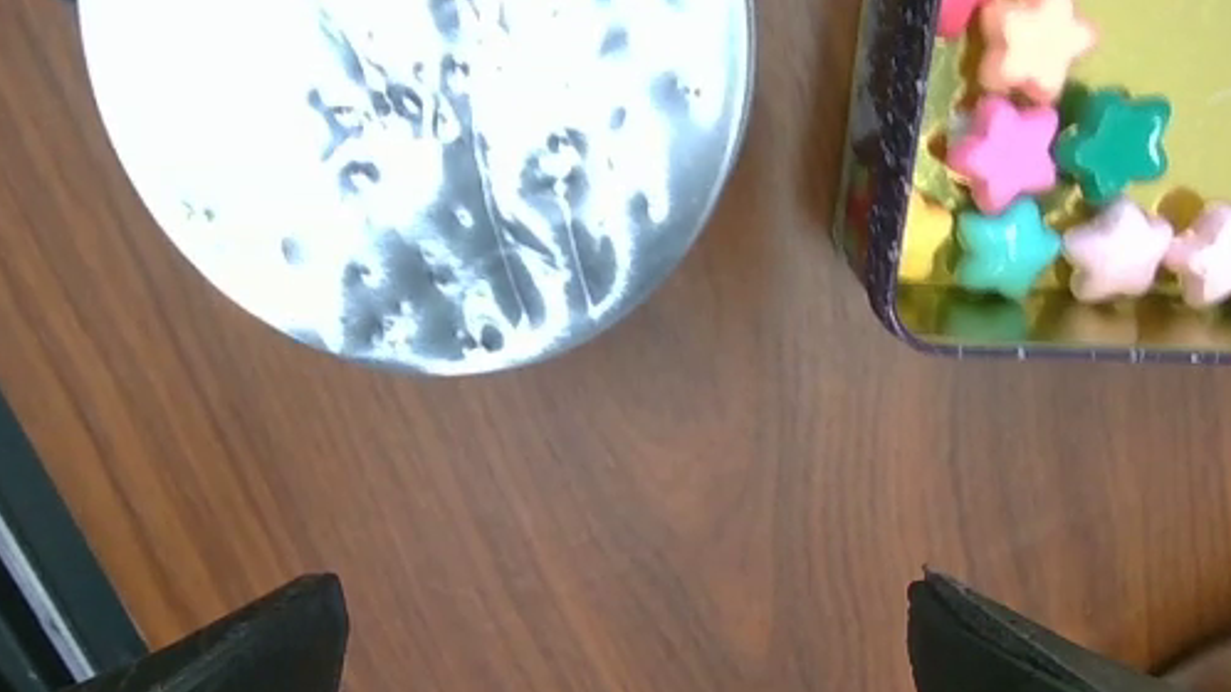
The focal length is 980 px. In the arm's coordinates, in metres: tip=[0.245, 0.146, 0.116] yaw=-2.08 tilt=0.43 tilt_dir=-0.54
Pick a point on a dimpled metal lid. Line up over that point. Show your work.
Dimpled metal lid: at (426, 109)
Going straight down, the gripper lands at: (620, 359)
Gap right in the image ~ -0.025 m
Gap up in the image ~ 0.070 m
Image right, in the arm's axes = (cos(yaw), sin(yaw)) = (cos(-2.08), sin(-2.08)) = (-0.487, -0.873)
Image up, in the arm's axes = (-sin(yaw), cos(yaw)) = (0.873, -0.487)
Move = gap right * image right + gap up * image up = -0.025 * (-0.487, -0.873) + 0.070 * (0.873, -0.487) = (0.073, -0.012) m
Goal = tip + move = (0.245, 0.146) + (0.073, -0.012) = (0.318, 0.134) m
Distance to move = sqrt(0.073**2 + (-0.012)**2) = 0.074 m
Already lined up (within 0.02 m)? 0.074 >= 0.02, so no
